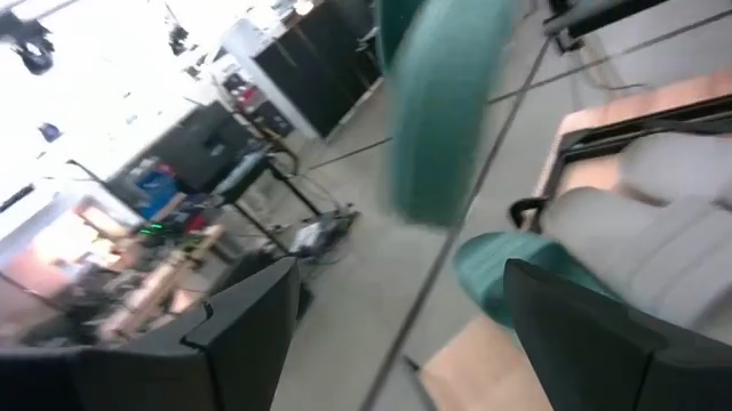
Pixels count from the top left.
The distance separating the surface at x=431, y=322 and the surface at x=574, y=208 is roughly 1.55 meters.
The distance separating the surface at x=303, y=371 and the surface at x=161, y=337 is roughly 2.40 meters.
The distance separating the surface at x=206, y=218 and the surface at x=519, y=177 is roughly 2.38 meters.
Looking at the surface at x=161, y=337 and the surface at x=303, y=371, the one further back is the surface at x=303, y=371.
